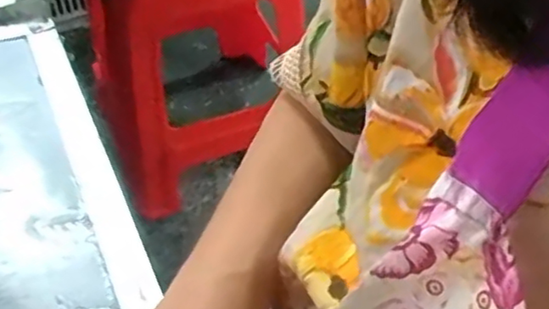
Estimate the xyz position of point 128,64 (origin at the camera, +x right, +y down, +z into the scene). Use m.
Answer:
(-0.226, -0.140, 0.963)

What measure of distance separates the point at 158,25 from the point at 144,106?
0.474 feet

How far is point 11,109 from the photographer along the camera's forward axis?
462mm

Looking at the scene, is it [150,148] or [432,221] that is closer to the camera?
[432,221]

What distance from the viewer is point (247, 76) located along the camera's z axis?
4.611 feet

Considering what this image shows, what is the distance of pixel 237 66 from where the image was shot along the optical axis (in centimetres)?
143.0

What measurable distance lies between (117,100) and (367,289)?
0.838 m

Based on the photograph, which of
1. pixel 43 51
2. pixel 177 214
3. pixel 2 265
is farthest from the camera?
pixel 177 214

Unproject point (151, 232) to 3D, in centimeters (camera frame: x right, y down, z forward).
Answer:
(-22.7, 14.3, 114.9)

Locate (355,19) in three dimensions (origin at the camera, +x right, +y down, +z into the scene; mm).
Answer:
(36, -60, 279)

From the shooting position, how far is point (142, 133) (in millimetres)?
1046

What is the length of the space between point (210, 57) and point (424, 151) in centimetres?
125.7

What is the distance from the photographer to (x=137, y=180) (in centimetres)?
109.1

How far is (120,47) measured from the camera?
94.4cm

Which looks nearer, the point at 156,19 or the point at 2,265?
the point at 2,265

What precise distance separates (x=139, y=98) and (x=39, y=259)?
65.2 centimetres

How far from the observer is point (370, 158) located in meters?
0.244

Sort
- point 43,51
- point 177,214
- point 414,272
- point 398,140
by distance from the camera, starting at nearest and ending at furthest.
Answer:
point 414,272, point 398,140, point 43,51, point 177,214

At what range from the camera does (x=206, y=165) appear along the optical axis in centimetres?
118.0

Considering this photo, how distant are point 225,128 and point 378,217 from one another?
0.903 m

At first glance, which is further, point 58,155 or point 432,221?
point 58,155

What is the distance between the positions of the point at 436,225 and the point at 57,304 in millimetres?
246

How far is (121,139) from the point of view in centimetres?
103.2
